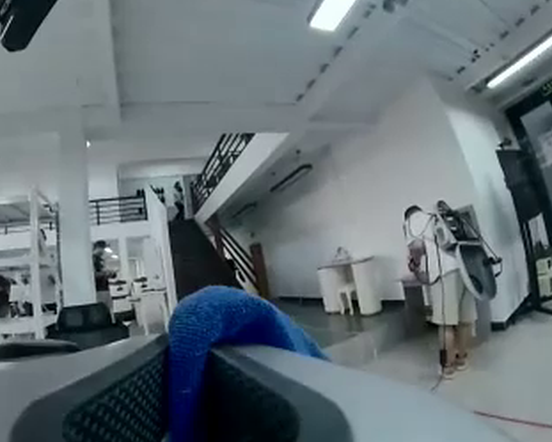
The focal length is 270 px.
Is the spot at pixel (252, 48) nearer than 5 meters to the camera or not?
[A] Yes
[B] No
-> A
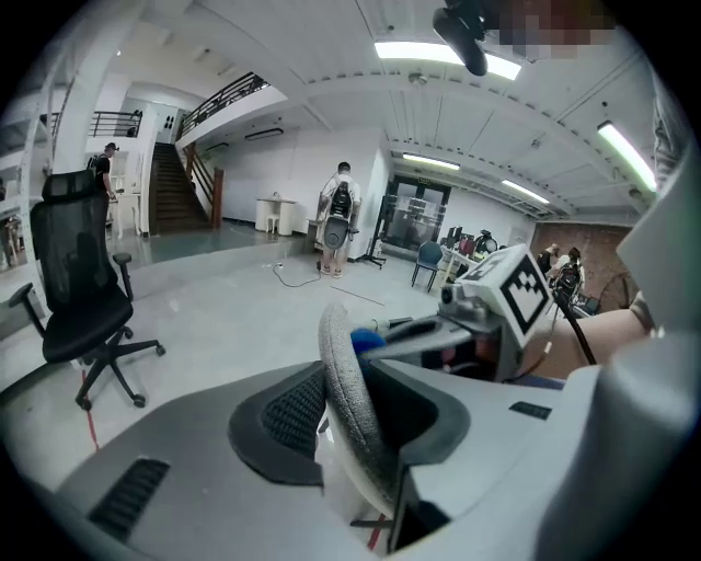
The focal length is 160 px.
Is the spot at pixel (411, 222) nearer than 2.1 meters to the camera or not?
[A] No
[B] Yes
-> A
